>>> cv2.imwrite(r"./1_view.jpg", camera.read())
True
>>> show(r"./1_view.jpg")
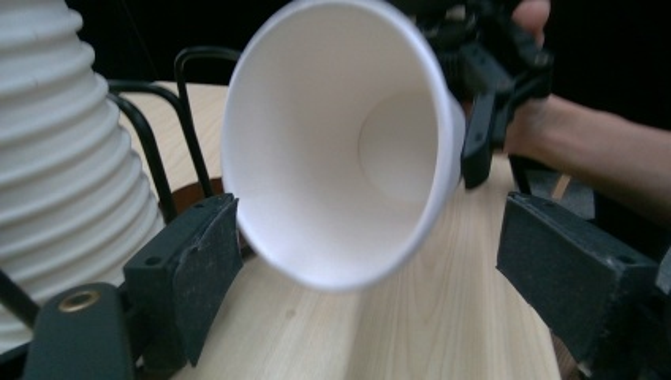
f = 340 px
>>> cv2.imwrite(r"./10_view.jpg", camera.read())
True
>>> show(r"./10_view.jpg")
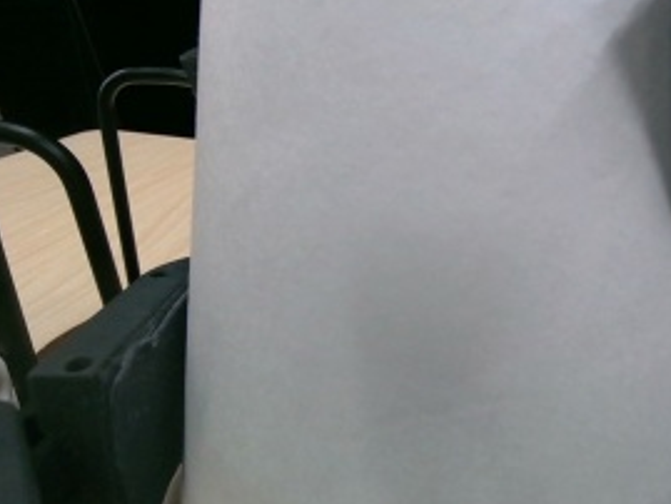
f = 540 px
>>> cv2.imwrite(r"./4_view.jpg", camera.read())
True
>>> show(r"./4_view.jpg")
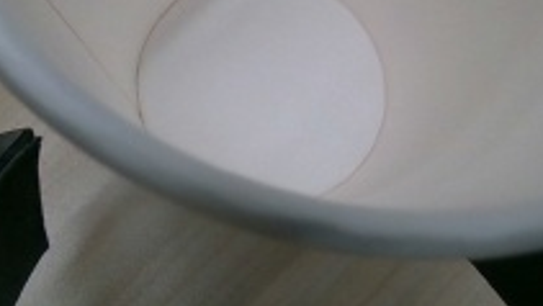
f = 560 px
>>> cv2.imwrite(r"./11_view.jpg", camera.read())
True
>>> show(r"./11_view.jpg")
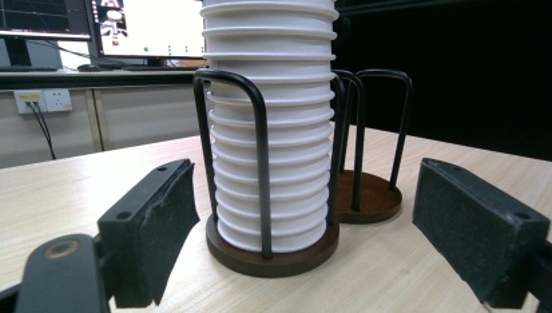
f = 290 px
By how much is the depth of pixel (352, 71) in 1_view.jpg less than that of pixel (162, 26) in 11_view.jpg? 157.2 centimetres.
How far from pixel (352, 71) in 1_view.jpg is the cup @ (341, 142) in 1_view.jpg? 3.5 centimetres.
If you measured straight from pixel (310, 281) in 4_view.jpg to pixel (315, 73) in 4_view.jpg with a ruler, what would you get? 4.9 centimetres.
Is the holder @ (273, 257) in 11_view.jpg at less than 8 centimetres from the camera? No.
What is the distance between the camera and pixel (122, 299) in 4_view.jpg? 12.4 centimetres.
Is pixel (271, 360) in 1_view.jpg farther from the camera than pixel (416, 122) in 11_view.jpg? No.
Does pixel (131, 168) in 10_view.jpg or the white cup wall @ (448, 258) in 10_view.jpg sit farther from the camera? Pixel (131, 168) in 10_view.jpg.
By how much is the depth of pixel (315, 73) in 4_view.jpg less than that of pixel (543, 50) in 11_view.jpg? 60.1 centimetres.
